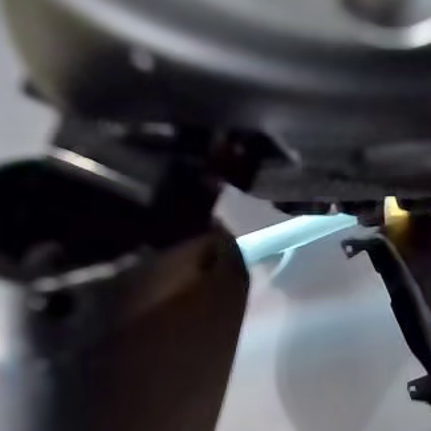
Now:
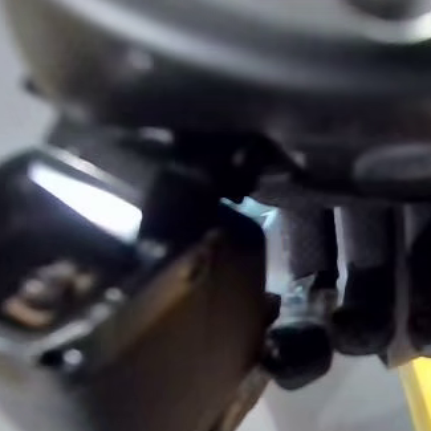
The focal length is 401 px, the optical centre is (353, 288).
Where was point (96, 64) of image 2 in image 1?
on the gripper
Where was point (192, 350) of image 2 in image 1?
on the gripper
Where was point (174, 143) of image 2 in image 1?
on the gripper
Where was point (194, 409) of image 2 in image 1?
on the gripper
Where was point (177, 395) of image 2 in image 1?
on the gripper
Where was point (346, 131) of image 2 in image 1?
on the gripper
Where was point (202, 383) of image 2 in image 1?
on the gripper
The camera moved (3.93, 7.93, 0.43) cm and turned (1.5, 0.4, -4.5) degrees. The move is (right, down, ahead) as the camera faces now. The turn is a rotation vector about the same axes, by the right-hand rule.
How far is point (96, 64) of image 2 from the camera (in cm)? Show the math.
Same point in image 1: it moves with the camera, so can't triangulate
Estimated depth ≈ 4.8 cm
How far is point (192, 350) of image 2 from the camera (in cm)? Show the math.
Same point in image 1: it moves with the camera, so can't triangulate
Estimated depth ≈ 6.5 cm
